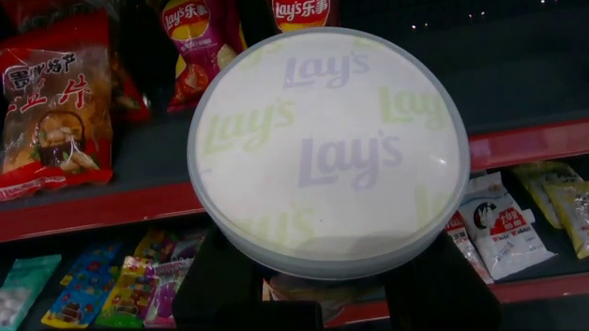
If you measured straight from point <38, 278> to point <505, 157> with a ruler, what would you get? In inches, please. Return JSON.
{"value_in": 41.1}

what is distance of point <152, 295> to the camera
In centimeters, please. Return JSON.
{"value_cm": 69.9}

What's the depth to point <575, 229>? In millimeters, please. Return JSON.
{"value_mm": 630}

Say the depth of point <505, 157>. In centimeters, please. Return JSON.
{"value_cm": 32.4}

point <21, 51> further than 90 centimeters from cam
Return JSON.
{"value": false}

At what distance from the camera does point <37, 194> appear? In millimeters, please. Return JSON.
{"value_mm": 391}

